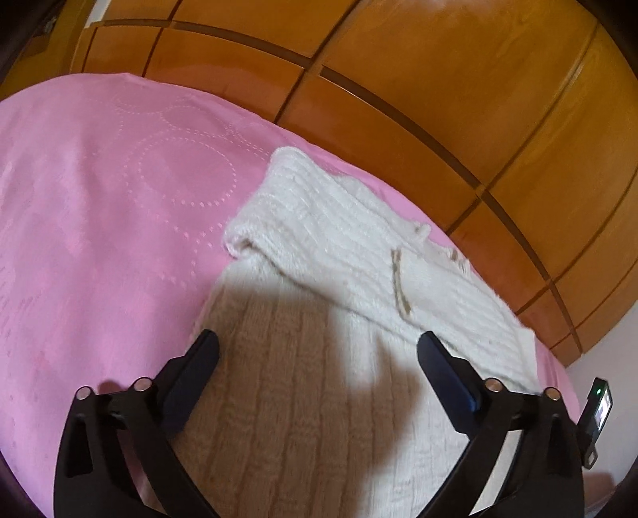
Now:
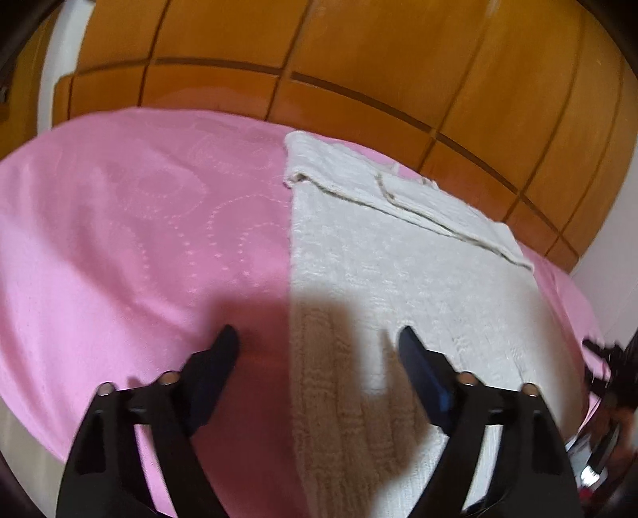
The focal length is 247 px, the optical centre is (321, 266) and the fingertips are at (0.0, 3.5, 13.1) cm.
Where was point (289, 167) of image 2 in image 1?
[236, 220]
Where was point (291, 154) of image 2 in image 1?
[262, 188]
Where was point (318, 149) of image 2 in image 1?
[310, 186]
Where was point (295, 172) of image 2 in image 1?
[238, 235]
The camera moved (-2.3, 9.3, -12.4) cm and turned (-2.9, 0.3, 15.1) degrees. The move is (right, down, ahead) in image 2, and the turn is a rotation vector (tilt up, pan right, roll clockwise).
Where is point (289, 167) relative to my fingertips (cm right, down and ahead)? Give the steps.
Match in image 1: (236, 220)
Lens distortion: small
Without the rotation = (236, 220) rotated by (2.9, -0.3, -15.1) degrees = (223, 231)
Shift in x = 223 − 289 = -66 px
Pixels from centre = 223 − 321 = -98 px
Depth = (focal length × move right − pixels from centre × move ahead) ÷ shift = (247 × (-2.3) − (-98) × (-12.4)) ÷ (-66) = (-568.1 − 1215.2) ÷ (-66) = -1783.3 ÷ (-66) = 27.0 cm
Right of the camera ≈ -3.8 cm
Down from the camera ≈ -11.6 cm
From the fingertips = (right, down, depth) − fingertips = (-3.8, -11.6, 27.0) − (0.0, 3.5, 13.1) = (-3.8, -15.1, 13.9) cm
Would closing now pinch that exact spot? no
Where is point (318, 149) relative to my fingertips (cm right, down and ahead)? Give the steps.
Match in image 1: (310, 186)
Lens distortion: small
Without the rotation = (310, 186) rotated by (2.9, -0.3, -15.1) degrees = (286, 178)
Shift in x = 286 − 318 = -32 px
Pixels from centre = 286 − 321 = -35 px
Depth = (focal length × move right − pixels from centre × move ahead) ÷ shift = (247 × (-2.3) − (-35) × (-12.4)) ÷ (-32) = (-568.1 − 434) ÷ (-32) = -1002.1 ÷ (-32) = 31.3 cm
Right of the camera ≈ -0.5 cm
Down from the camera ≈ -16.1 cm
From the fingertips = (right, down, depth) − fingertips = (-0.5, -16.1, 31.3) − (0.0, 3.5, 13.1) = (-0.5, -19.6, 18.2) cm
Would closing now pinch that exact spot? no
